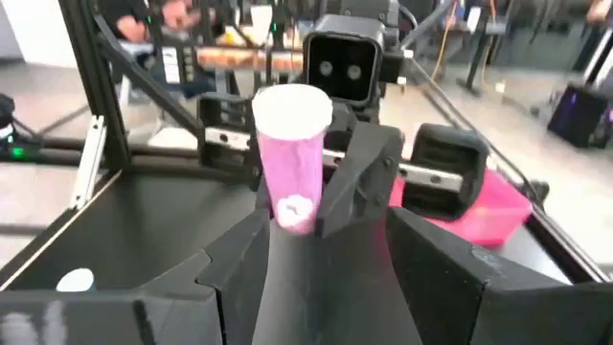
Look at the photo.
### To slide the white-capped vial at (75, 281) until it touches the pink vial at (290, 182), which way, right or left, must the white-capped vial at (75, 281) be pushed as seen in the image?
A. right
B. left
A

### If this photo were rotated 180 degrees, would the white-capped vial at (75, 281) end up right of centre?
A. no
B. yes
B

### If the gripper traveled in a straight line from the camera to each object, which trip would be shorter, the white-capped vial at (75, 281) or the pink vial at (290, 182)?
A. the white-capped vial
B. the pink vial
B

